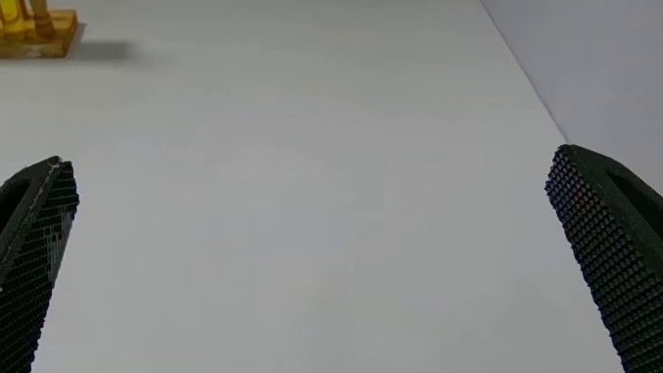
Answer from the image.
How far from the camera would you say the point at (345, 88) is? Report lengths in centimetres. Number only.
53.0

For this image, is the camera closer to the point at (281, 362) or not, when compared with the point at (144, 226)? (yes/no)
Yes.

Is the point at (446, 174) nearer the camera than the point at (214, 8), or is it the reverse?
point at (446, 174)

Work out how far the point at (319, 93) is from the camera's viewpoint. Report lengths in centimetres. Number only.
52.2

